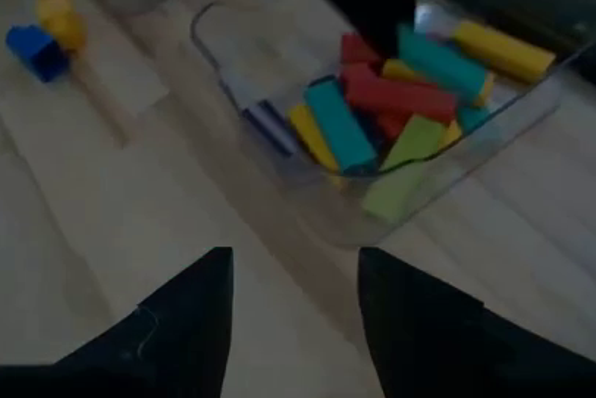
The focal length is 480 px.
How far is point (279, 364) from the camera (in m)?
0.28
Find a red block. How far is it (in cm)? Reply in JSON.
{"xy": [375, 94], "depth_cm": 34.3}
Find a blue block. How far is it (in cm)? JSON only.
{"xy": [33, 44], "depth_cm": 42.8}
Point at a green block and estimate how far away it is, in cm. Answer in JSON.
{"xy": [420, 137], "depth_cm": 32.2}
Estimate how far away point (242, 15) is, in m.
0.46
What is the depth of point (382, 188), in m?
0.31
